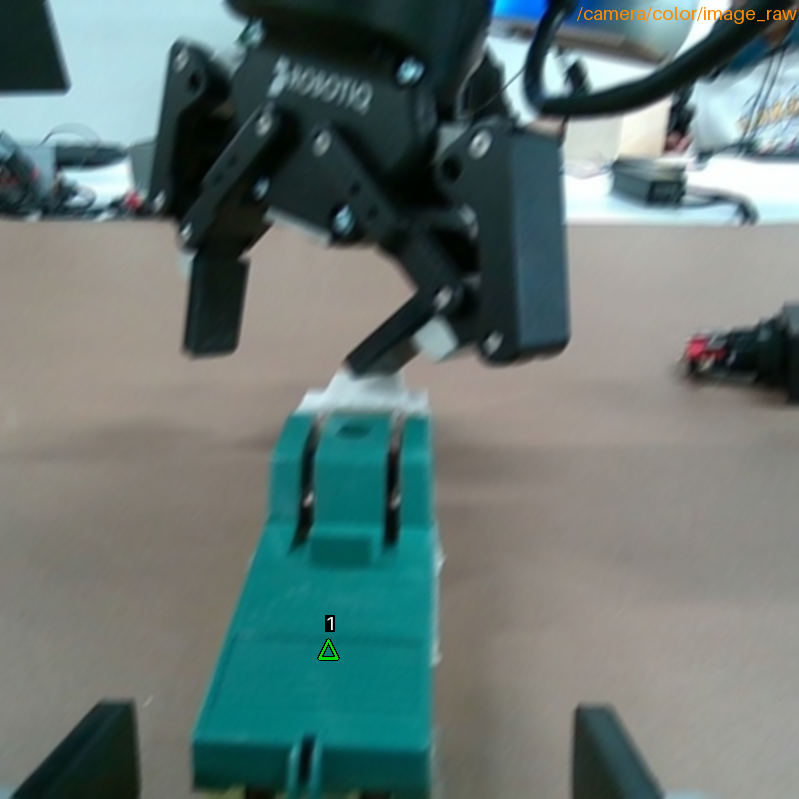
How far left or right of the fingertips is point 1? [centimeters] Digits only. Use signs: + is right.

-0.4

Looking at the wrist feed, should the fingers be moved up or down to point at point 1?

up

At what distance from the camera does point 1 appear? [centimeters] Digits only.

14.9

